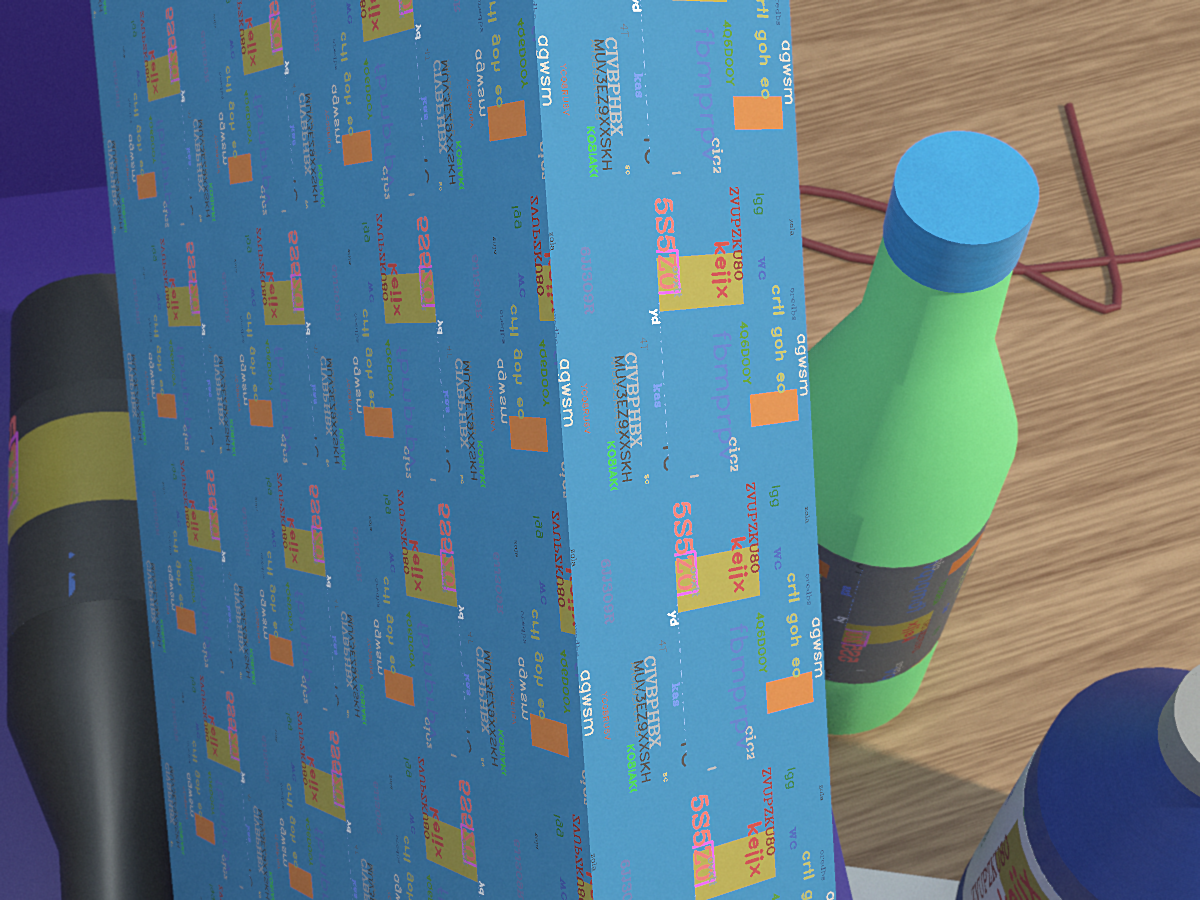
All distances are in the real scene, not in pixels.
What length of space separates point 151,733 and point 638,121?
267 mm

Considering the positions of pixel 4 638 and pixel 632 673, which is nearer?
pixel 632 673

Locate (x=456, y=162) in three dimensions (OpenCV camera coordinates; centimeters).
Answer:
(-2.6, -5.1, 32.2)

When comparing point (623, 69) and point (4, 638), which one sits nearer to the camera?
point (623, 69)

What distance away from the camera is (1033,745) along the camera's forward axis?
55.7cm

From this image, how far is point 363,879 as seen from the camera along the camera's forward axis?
1.264ft

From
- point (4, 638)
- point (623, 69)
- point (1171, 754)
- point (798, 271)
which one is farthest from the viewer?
point (4, 638)

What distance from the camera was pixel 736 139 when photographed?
324 mm

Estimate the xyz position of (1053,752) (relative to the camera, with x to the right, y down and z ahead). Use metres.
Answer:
(0.109, 0.073, 0.433)

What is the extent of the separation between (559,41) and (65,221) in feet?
1.31

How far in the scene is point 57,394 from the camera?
0.55 metres

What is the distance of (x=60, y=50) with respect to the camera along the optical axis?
599mm

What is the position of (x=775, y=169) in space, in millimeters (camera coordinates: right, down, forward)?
(32, -51, 329)

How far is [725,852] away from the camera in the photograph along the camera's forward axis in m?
0.33

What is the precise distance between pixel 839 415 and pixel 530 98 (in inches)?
6.08

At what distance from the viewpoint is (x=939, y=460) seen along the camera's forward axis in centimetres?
42.7

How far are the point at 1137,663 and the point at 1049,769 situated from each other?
15.4cm

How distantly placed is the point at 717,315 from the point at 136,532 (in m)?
0.26

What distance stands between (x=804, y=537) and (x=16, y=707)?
10.55 inches

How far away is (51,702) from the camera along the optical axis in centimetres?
49.8

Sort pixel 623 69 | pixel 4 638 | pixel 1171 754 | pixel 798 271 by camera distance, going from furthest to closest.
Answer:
pixel 4 638 > pixel 1171 754 > pixel 798 271 > pixel 623 69

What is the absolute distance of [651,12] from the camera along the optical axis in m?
0.31
